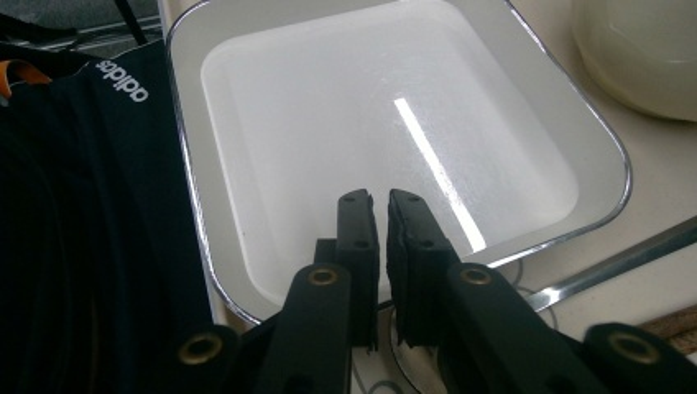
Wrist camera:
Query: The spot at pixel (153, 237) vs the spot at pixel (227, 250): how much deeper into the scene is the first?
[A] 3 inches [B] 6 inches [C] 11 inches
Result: [A]
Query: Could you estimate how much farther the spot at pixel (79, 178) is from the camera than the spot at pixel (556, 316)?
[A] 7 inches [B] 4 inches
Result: [B]
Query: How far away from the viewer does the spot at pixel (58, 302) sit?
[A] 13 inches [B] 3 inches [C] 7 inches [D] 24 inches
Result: [C]
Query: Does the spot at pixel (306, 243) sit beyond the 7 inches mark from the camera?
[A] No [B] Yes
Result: [A]
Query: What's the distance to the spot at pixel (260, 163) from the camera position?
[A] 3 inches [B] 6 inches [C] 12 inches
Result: [B]
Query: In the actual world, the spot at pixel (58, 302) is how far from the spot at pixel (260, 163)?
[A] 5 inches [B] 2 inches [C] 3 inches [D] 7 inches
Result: [A]
